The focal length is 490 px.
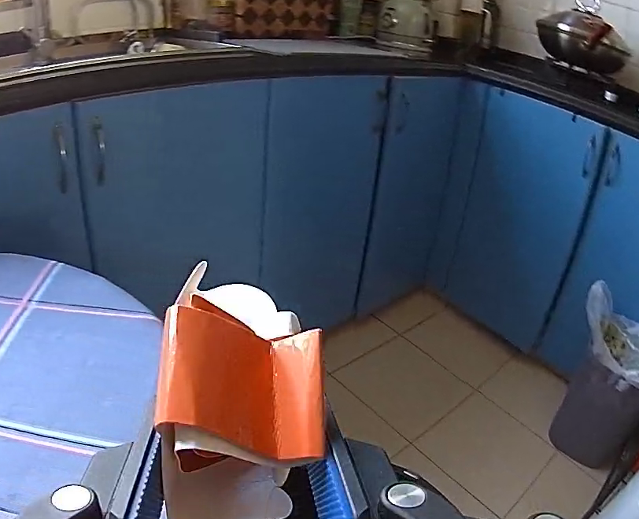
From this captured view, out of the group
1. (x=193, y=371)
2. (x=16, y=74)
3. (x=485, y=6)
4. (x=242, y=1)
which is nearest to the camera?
(x=193, y=371)

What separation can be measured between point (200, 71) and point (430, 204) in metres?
0.877

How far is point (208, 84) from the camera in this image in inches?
30.58

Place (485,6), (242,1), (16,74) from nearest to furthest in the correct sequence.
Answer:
1. (16,74)
2. (242,1)
3. (485,6)

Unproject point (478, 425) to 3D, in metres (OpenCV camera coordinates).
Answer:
(0.426, 0.417, 1.158)

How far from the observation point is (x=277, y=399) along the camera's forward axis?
0.103 meters

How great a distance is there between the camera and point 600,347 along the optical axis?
971 millimetres

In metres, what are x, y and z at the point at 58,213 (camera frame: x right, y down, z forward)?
(-0.408, -0.078, 0.683)

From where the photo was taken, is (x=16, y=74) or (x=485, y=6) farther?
(x=485, y=6)

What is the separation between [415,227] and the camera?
1.436 meters

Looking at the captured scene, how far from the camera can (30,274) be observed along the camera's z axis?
0.465 metres

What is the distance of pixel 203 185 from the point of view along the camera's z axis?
2.833ft

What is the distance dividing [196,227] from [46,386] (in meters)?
0.580

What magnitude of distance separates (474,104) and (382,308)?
0.693 m

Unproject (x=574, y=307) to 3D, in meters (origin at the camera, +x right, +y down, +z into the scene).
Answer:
(0.729, 0.125, 1.233)

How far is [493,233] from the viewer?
1.383 m

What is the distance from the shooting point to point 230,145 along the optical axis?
2.838ft

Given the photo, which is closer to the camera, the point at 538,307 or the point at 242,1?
the point at 242,1

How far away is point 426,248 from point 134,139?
1.051 metres

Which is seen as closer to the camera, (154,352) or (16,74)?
(154,352)

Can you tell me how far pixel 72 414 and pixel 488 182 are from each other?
128.3 cm

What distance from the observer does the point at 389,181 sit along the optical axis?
1.250 metres

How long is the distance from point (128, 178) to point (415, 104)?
76.5 centimetres
